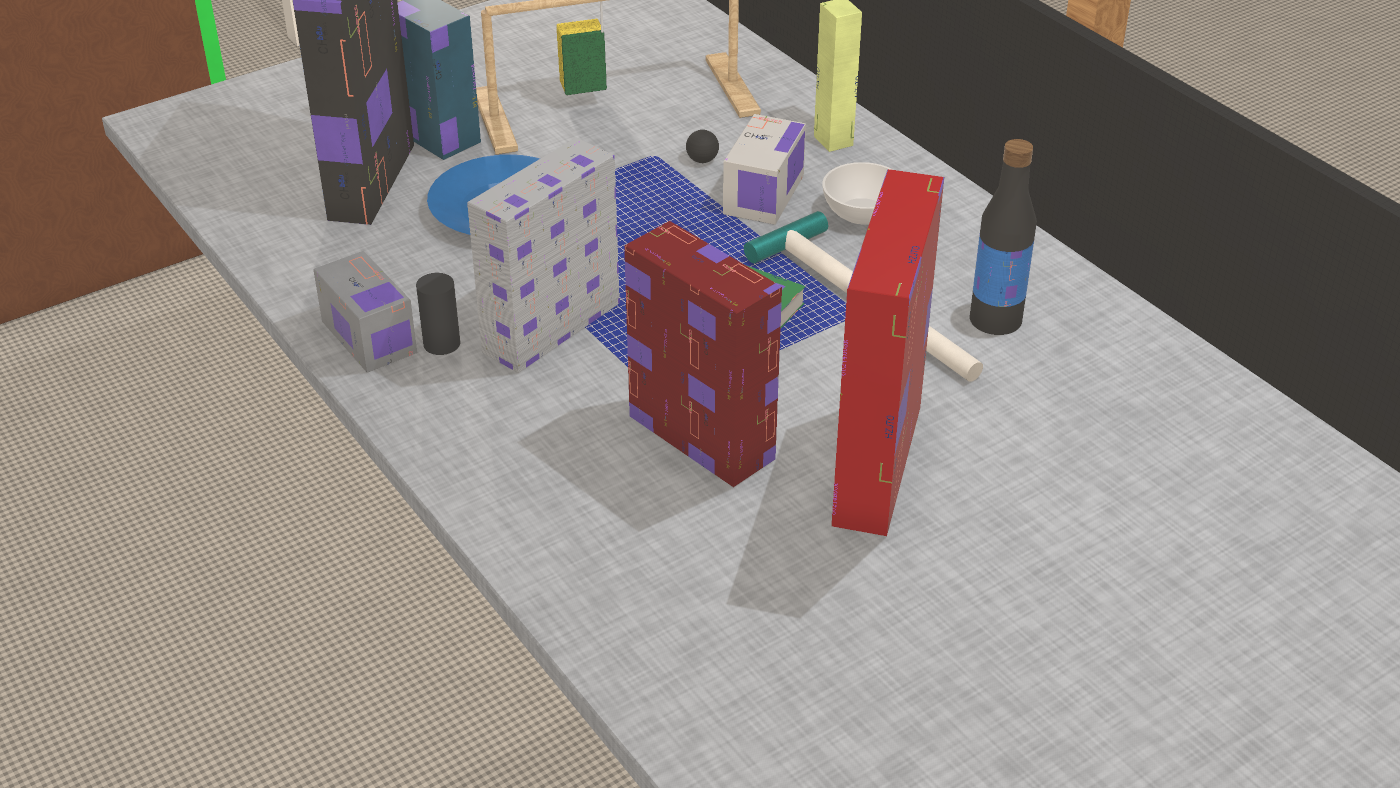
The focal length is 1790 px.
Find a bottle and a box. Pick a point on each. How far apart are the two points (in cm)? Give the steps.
Bottle: at (1005, 247), depth ≈ 195.8 cm
Box: at (763, 169), depth ≈ 215.9 cm
Gap in the image plane ≈ 28.0 cm
Depth gap = 215.9 - 195.8 = 20.1 cm
Straight-line distance = √(gap in the image plane² + depth gap²) = √(28.0² + 20.1²) = 34.5 cm
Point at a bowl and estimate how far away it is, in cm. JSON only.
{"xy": [854, 190], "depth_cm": 224.3}
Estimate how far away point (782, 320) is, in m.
2.04
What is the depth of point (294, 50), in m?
4.23
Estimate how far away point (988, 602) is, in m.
1.71
